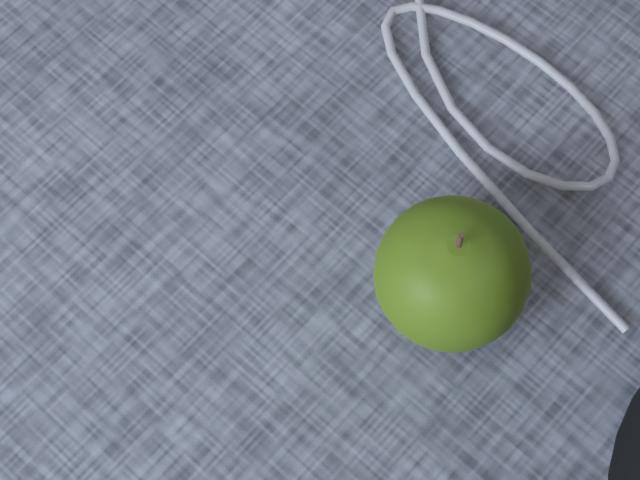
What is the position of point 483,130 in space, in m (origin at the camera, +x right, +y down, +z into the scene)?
(0.076, -0.051, 0.577)

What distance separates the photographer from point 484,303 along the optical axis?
1.598 feet

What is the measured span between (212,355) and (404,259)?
100mm

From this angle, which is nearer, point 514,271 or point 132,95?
point 514,271

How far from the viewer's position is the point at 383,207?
56.2cm

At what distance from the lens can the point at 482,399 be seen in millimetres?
525

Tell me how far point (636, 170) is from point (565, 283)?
6.7 centimetres

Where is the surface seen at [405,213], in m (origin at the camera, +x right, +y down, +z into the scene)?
(0.035, -0.011, 0.509)

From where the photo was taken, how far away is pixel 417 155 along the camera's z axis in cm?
57.2

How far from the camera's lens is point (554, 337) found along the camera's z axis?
21.10 inches

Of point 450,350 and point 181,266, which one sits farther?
point 181,266

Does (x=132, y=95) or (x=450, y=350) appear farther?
(x=132, y=95)

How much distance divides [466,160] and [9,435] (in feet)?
0.77

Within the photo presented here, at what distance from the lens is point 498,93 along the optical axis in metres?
0.58

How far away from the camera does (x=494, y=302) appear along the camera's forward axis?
48.8cm

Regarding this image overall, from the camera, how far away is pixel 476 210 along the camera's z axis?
499mm

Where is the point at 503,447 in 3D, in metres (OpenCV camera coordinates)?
(0.077, 0.087, 0.517)

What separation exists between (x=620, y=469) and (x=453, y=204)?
0.12 m

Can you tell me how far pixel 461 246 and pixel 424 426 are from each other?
8.4cm

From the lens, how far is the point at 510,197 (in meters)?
0.56

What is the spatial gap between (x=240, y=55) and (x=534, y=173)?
5.97 inches
